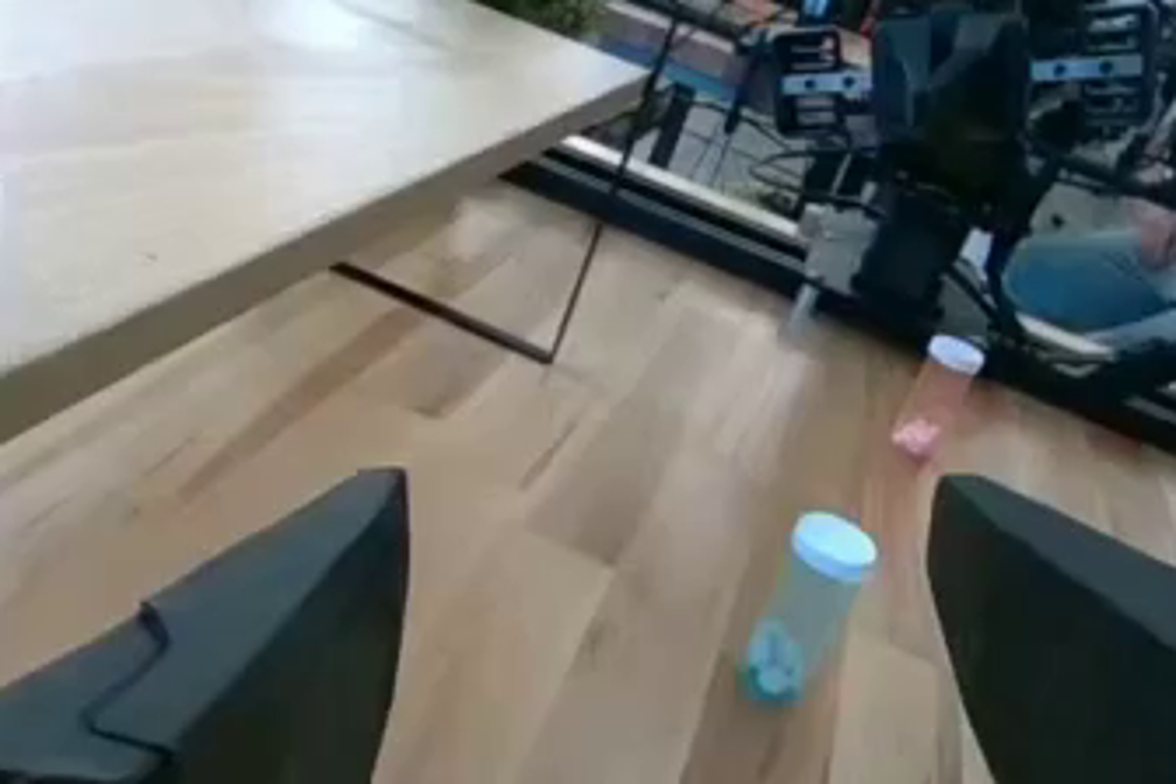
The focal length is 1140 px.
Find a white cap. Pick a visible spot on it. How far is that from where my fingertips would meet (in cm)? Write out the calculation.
Where the fingertips would meet: pixel (693, 529), depth ≈ 11.0 cm
White cap: pixel (834, 547), depth ≈ 34.9 cm
Ahead = object depth - fingertip depth = 34.9 - 11.0 = 23.9 cm
Right of the fingertips ≈ 6.6 cm
Down from the fingertips ≈ 4.7 cm
Straight-line distance = √(ahead² + right² + down²) = √(23.9² + 6.6² + 4.7²) = 25.2 cm
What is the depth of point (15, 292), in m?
0.168
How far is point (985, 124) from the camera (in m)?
0.588
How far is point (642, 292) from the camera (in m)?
0.672
